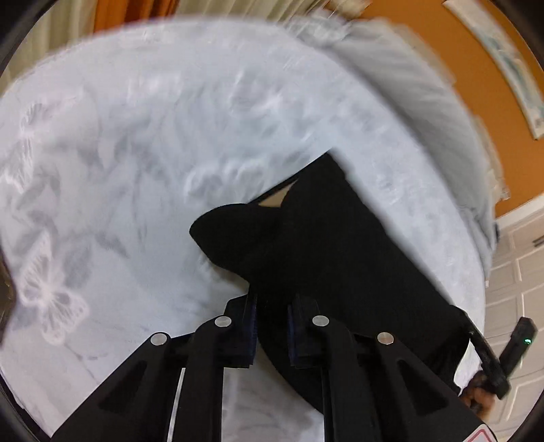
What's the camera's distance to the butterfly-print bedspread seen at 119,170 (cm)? 12.6 cm
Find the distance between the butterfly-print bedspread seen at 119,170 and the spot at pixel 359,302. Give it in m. 0.233 m
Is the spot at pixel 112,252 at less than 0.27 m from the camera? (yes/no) yes
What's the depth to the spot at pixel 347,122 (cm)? 32.8 cm
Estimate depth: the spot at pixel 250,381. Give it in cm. 12.2 cm
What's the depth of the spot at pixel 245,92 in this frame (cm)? 22.4 cm
